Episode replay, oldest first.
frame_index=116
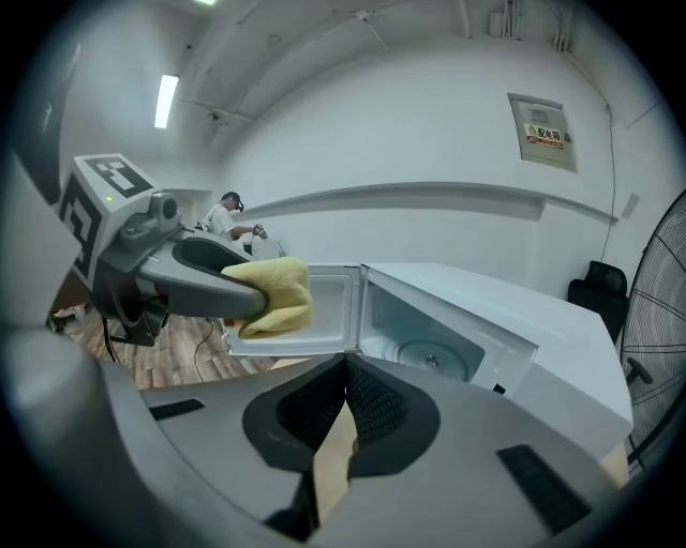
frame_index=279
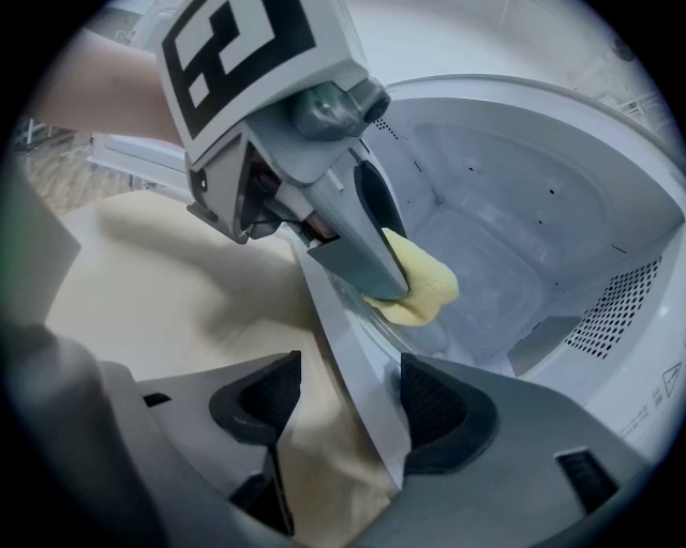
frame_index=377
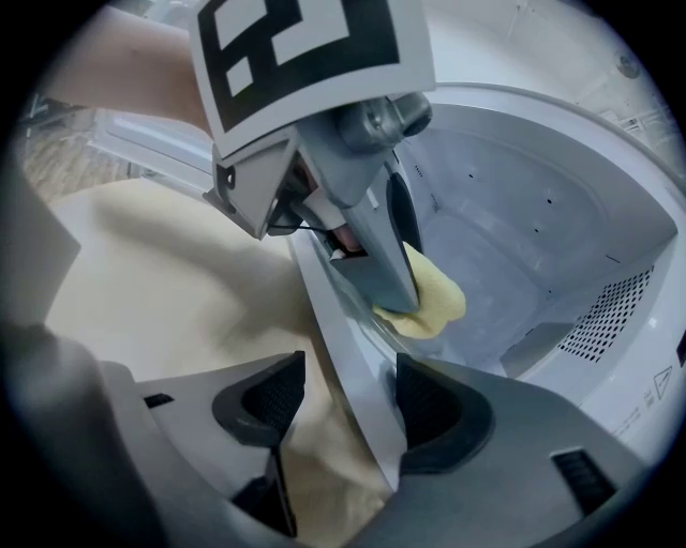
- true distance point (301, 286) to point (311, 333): 5.8 centimeters
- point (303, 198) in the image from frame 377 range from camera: 8.9 centimeters
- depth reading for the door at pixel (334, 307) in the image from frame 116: 39.1 centimeters
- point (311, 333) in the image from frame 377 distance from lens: 14.2 centimeters
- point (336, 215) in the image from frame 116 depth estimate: 148.8 centimeters
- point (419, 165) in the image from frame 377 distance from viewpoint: 22.4 centimeters
